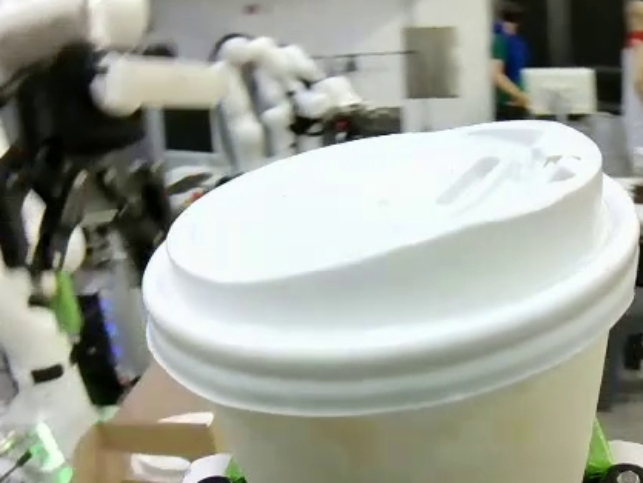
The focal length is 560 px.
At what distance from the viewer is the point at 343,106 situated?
2296mm

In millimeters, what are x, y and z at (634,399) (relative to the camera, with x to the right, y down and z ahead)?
(1301, 663, 2024)

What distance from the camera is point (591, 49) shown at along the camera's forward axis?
558.9 cm

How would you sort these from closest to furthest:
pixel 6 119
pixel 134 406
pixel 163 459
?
pixel 6 119
pixel 163 459
pixel 134 406

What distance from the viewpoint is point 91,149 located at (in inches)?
13.17

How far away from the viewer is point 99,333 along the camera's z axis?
73.50 inches

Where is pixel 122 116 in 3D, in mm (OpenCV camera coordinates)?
(-127, -79, 334)

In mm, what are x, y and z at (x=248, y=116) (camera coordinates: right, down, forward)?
(-312, -524, 2304)

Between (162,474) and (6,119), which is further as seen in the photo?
(162,474)

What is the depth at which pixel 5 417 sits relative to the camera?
830mm

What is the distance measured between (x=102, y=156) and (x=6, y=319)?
538mm

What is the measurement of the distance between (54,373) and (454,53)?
19.867ft

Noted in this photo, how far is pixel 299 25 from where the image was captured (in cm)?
614.8

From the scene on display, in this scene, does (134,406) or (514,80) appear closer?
(134,406)

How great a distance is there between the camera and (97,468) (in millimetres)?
334

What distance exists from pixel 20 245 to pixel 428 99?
20.602 feet

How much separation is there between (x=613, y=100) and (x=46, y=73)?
6559 mm

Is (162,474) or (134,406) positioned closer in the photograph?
(162,474)

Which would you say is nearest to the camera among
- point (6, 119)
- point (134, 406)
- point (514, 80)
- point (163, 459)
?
point (6, 119)

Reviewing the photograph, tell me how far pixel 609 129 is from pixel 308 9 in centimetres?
362.8

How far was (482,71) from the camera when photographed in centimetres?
604.2

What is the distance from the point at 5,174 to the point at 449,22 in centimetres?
638.4

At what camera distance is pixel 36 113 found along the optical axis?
1.034 ft
